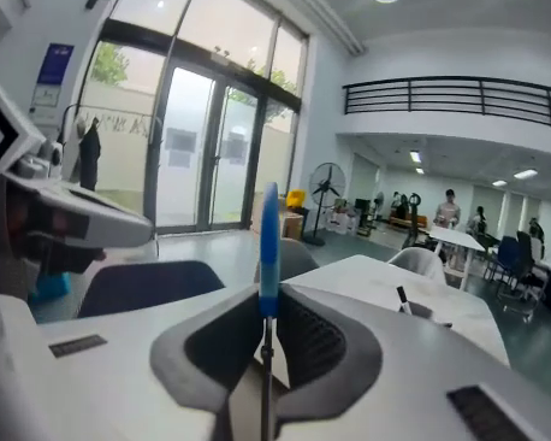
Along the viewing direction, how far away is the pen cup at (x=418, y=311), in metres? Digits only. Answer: 0.343
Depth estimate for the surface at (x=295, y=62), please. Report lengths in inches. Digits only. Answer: 116.0
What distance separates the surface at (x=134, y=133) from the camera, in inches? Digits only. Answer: 64.6
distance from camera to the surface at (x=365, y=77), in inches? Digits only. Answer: 126.6
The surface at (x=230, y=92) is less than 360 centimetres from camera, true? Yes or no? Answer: yes
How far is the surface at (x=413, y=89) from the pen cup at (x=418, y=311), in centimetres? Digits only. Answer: 432.0
